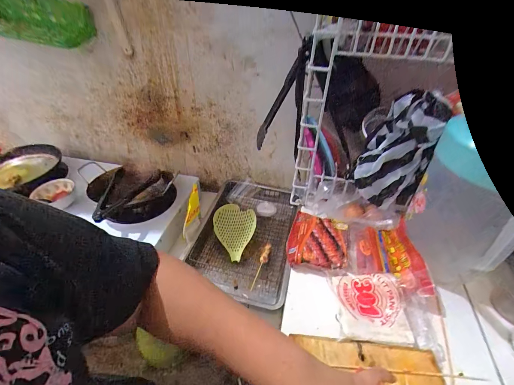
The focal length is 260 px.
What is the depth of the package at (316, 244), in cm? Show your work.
Opposite edges: (286, 245), (346, 245)
Real span ≈ 11.8 cm
Apparent span = 346 − 286 = 60 px
Depth = focal length × real span / apparent span = 260 × 11.8 / 60 = 51.1 cm
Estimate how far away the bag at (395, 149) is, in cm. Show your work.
Opposite edges: (429, 90), (373, 205)
Real span ≈ 23.3 cm
Apparent span = √((429 − 373)² + (205 − 90)²) = 128 px
Depth = focal length × real span / apparent span = 260 × 23.3 / 128 = 47.3 cm
